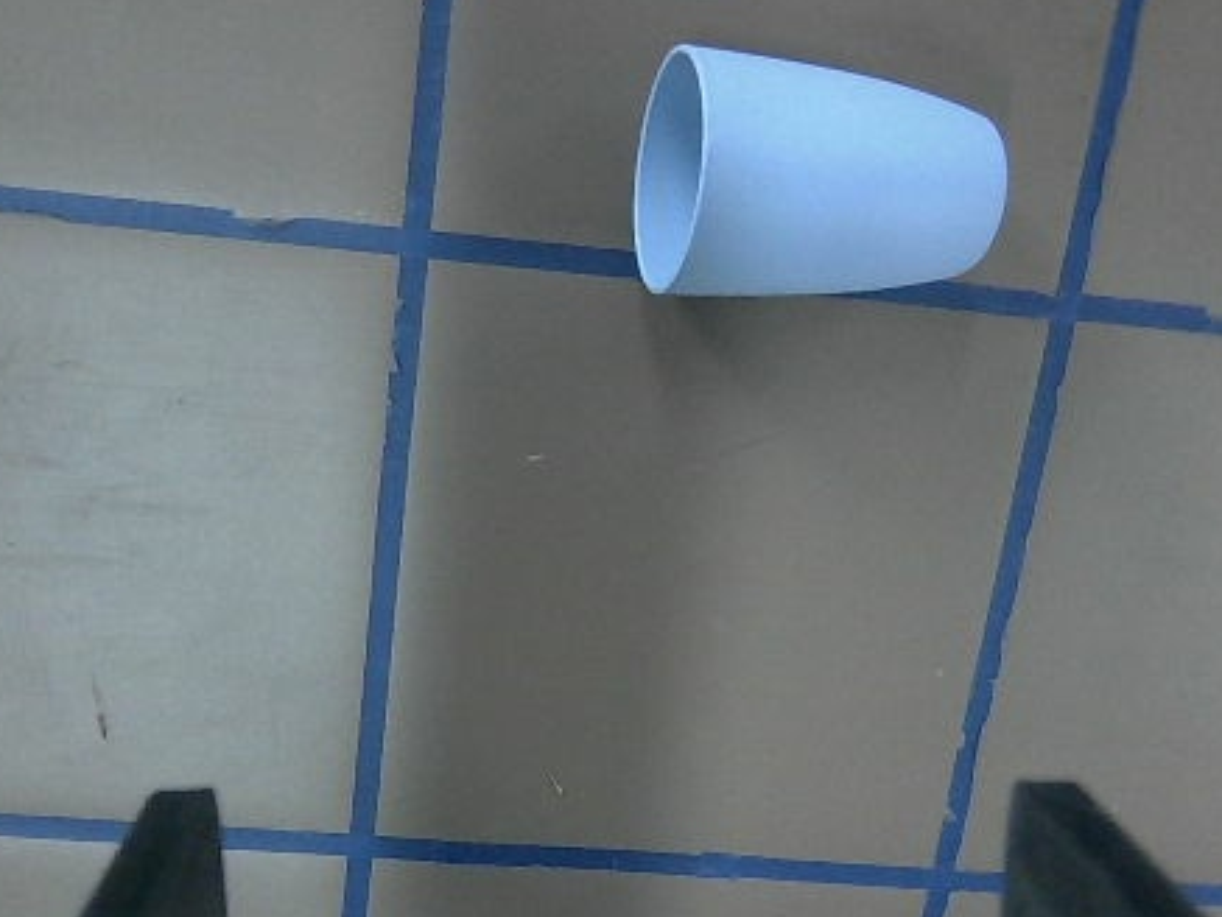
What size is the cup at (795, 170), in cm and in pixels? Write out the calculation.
Physical size ≈ 11.6 cm
Opposite edges: (638, 170), (1005, 170)
Apparent size = 1005 − 638 = 367 px
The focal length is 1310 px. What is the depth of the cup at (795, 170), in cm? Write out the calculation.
Distance from the camera = focal length × physical size ÷ apparent size = 1310 × 11.6 ÷ 367 = 41.4 cm
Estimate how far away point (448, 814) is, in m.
0.518
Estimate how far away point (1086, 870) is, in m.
0.122
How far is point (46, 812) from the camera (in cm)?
50.7
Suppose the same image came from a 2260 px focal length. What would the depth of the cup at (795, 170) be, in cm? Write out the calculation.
Distance from the camera = focal length × physical size ÷ apparent size = 2260 × 11.6 ÷ 367 = 71.4 cm
